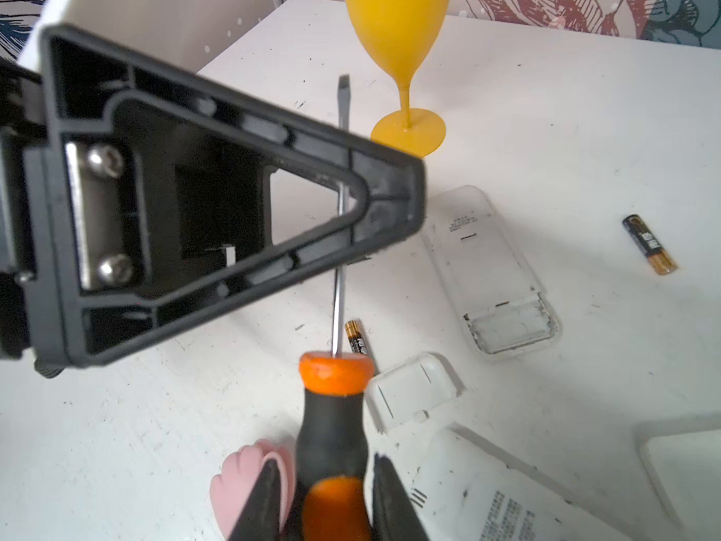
> distance camera the orange-and-black screwdriver handle at <332, 428>
[A] 32.6 centimeters [B] 16.4 centimeters [C] 4.2 centimeters [D] 8.3 centimeters
D
> distance camera the surface at <644, 257>
[A] 46.0 centimeters [B] 25.8 centimeters
B
> distance camera the surface at <36, 437>
[A] 16.4 centimeters [B] 10.5 centimeters [C] 25.8 centimeters
C
> distance camera the surface at <720, 5>
[A] 36.1 centimeters [B] 17.0 centimeters [C] 8.0 centimeters
A
> distance camera the surface at <606, 372>
[A] 10.3 centimeters [B] 22.4 centimeters
B
> distance camera the surface at <451, 518>
[A] 18.3 centimeters [B] 13.0 centimeters
A
> Now find how far the orange-and-black screwdriver handle at <332, 428> is from the surface at <451, 518>.
[A] 7.4 centimeters [B] 27.1 centimeters [C] 14.1 centimeters [D] 3.9 centimeters
C
